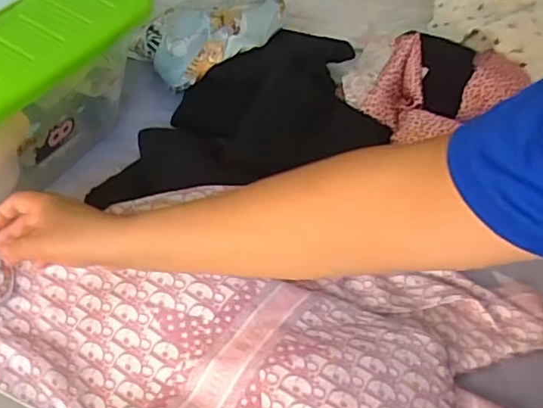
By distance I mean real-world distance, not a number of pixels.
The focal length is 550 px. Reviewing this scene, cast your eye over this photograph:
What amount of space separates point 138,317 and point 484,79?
0.53m

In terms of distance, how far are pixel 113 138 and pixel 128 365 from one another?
29.6 centimetres

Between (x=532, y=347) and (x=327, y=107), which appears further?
(x=327, y=107)

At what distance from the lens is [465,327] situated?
0.59m

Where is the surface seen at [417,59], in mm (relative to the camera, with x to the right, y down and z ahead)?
(190, -194, 759)

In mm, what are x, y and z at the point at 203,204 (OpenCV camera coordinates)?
(-53, 0, 424)

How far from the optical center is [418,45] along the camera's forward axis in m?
0.77

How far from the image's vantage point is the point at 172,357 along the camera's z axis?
47.3 cm

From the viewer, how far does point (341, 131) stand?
0.74 metres

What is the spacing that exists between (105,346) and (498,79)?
57.9 cm

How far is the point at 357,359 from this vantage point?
0.49 meters

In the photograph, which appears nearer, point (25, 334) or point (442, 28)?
point (25, 334)

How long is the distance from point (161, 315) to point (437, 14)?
0.70 m

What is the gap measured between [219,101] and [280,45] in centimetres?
13.0

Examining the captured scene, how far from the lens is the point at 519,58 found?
80.8 centimetres

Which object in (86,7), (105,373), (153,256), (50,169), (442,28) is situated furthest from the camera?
(442,28)

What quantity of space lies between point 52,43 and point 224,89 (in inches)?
10.29

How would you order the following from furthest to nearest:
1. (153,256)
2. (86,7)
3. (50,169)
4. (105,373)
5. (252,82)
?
1. (252,82)
2. (50,169)
3. (86,7)
4. (105,373)
5. (153,256)

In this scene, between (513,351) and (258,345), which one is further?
(513,351)

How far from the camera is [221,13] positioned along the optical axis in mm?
710

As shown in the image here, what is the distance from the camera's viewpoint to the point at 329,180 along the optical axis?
1.260 feet

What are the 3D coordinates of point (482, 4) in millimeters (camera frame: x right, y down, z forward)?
(326, -317, 906)

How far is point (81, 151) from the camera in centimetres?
62.5
